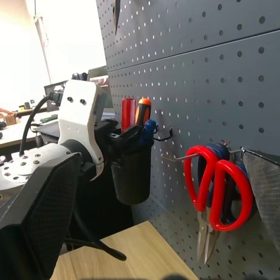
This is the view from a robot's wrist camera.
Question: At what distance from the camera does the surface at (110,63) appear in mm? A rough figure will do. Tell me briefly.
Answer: It's about 587mm away.

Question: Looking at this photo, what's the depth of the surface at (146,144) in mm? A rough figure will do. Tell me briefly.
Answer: Roughly 331mm.

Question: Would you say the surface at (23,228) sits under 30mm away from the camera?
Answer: nope

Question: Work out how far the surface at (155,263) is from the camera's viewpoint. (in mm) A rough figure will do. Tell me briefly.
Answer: Depth: 460mm.

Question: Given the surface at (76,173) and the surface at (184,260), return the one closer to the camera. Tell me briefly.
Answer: the surface at (76,173)

